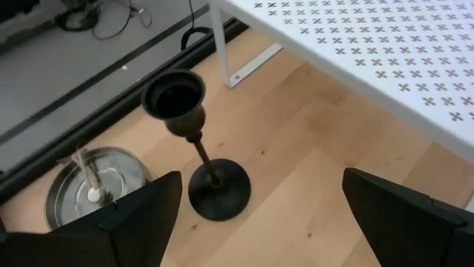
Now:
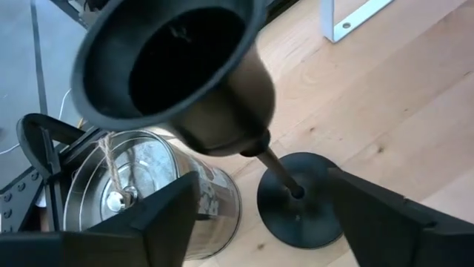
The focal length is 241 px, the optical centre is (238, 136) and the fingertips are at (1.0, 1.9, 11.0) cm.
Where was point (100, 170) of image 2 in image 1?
[70, 176]
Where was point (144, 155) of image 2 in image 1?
[112, 164]
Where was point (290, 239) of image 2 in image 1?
[213, 216]
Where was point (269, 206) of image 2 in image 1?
[197, 197]
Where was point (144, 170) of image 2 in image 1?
[112, 174]
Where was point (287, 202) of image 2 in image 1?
[211, 190]
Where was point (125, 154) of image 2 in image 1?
[92, 164]
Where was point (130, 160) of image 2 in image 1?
[96, 169]
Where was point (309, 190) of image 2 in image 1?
[223, 182]
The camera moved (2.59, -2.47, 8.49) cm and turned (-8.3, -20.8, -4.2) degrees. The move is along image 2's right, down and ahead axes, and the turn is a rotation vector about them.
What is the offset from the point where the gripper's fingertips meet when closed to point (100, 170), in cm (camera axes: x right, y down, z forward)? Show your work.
In image 1: (70, 176)
Lens distortion: small
Without the rotation = (70, 176) rotated by (8.3, 20.8, 4.2) degrees = (178, 130)
Disparity in x = 178 - 100 = 78 px
Pixels from centre = 178 - 238 = -60 px
Depth = (focal length * move right - pixels from centre * move ahead) / disparity = (241 * 2.59 - (-60) * 8.49) / 78 = (624.19 - (-509.4)) / 78 = 1133.59 / 78 = 14.5 cm
Right of the camera = (x - centre x) * depth / focal length = (100 - 238) * 14.5 / 241 = -8.3 cm
Down from the camera = (y - centre y) * depth / focal length = (170 - 136) * 14.5 / 241 = 2.0 cm
Offset = (right, down, depth) - fingertips = (-8.3, 2.0, 14.5) - (1.0, 1.9, 11.0) = (-9.3, 0.1, 3.5) cm
If I closed now, would that point be between the fingertips? no
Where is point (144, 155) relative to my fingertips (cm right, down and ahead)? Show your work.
In image 1: (112, 164)
Lens distortion: small
Without the rotation = (112, 164) rotated by (8.3, 20.8, 4.2) degrees = (209, 122)
Disparity in x = 209 - 144 = 65 px
Pixels from centre = 209 - 238 = -29 px
Depth = (focal length * move right - pixels from centre * move ahead) / disparity = (241 * 2.59 - (-29) * 8.49) / 65 = (624.19 - (-246.21)) / 65 = 870.4 / 65 = 13.4 cm
Right of the camera = (x - centre x) * depth / focal length = (144 - 238) * 13.4 / 241 = -5.2 cm
Down from the camera = (y - centre y) * depth / focal length = (155 - 136) * 13.4 / 241 = 1.1 cm
Offset = (right, down, depth) - fingertips = (-5.2, 1.1, 13.4) - (1.0, 1.9, 11.0) = (-6.2, -0.8, 2.4) cm
If I closed now, would that point be between the fingertips? no
